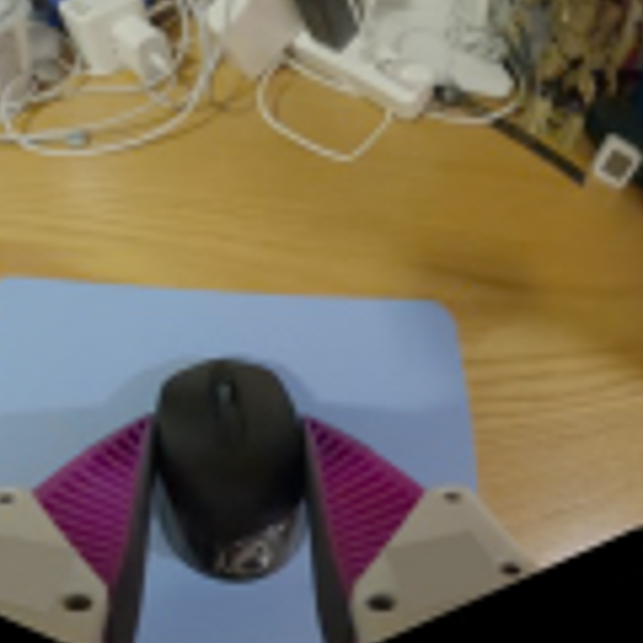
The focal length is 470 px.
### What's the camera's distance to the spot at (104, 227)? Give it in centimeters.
Roughly 25 cm.

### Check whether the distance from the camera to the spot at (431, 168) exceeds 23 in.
No

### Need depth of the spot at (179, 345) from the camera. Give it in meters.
Its depth is about 0.23 m.

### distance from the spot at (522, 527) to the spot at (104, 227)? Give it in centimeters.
Just about 30 cm.

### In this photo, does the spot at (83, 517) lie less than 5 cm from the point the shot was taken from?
No

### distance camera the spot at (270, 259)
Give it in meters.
Looks like 0.27 m.

